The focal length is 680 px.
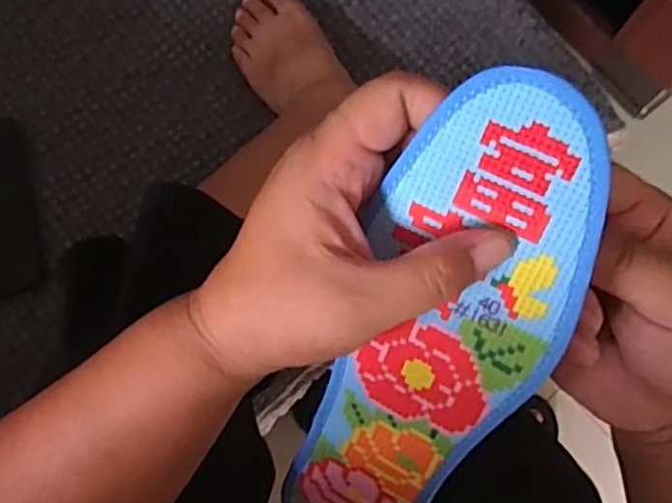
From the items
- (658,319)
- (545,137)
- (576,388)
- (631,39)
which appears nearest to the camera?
(545,137)

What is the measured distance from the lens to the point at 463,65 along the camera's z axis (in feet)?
2.23

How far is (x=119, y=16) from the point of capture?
665 millimetres

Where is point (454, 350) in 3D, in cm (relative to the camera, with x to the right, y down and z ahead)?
(4.2, 3.6, 25.0)

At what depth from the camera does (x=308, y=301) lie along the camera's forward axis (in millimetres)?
223

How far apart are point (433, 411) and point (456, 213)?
3.15 inches

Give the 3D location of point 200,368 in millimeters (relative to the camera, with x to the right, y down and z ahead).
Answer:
(-50, 43, 251)

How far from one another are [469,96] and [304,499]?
20.0 cm

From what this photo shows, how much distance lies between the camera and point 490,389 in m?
0.25

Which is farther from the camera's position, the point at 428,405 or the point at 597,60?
the point at 597,60

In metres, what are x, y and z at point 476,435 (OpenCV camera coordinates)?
(0.052, 0.068, 0.260)

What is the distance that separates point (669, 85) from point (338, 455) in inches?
37.94

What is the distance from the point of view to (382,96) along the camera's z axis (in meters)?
0.23

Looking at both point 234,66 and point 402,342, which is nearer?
point 402,342

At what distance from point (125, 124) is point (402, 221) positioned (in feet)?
1.51

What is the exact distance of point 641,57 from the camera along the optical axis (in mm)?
1042

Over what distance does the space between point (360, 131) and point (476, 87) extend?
0.04 meters

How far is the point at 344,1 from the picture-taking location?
685 millimetres

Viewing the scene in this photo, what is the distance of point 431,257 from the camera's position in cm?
21.9

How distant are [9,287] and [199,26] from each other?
308 mm

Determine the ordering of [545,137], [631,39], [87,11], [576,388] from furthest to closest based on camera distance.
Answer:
[631,39] → [87,11] → [576,388] → [545,137]

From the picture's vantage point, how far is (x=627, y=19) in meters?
1.04

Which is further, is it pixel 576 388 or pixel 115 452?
pixel 576 388
